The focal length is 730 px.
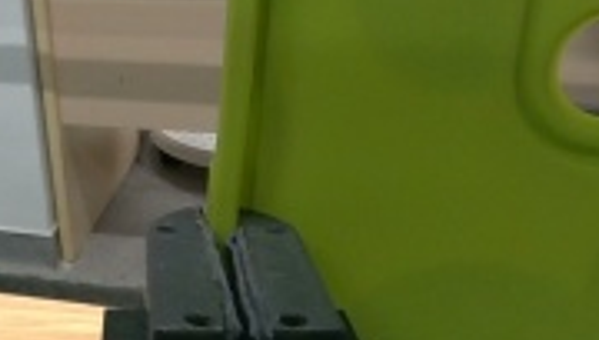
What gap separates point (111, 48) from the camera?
4.312ft

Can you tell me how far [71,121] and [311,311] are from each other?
4.566 feet

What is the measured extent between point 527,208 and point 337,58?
0.038 meters

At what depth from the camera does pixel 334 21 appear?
0.113 m

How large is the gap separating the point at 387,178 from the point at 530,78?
0.025 m

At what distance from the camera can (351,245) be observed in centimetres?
12.3

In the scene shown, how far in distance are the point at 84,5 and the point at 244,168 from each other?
1.265 meters

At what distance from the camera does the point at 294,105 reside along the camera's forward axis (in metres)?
0.116

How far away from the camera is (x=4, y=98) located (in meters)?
1.341

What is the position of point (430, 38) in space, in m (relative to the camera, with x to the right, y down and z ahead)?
(0.019, -0.019, 0.115)

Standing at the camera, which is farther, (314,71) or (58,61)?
(58,61)

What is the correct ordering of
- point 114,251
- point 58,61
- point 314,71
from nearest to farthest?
point 314,71
point 58,61
point 114,251

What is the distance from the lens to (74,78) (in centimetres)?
134.5

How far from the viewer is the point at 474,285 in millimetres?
123

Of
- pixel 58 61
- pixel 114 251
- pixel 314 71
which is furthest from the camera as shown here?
pixel 114 251

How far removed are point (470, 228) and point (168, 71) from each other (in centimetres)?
125.3

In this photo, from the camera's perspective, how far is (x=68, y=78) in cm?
134.6

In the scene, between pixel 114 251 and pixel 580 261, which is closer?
pixel 580 261

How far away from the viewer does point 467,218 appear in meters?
0.121

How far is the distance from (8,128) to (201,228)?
1.387 meters

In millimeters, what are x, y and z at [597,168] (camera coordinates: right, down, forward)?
(44, 0, 120)

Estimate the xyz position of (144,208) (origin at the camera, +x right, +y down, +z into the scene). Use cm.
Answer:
(-38.1, 9.3, 174.2)
